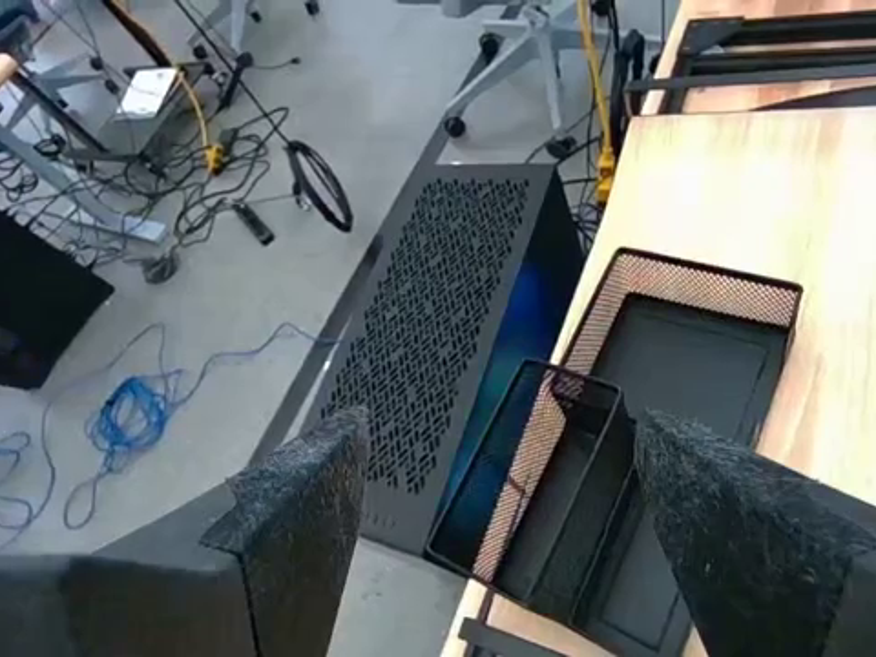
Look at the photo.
Is the gripper to the left of the organizer at 667,395 in the image? (Y/N)
Y.
How far forward, along the gripper's axis, is the organizer at 667,395 from the tips of the jaws? Reply in plain English.
Looks like 226 mm.
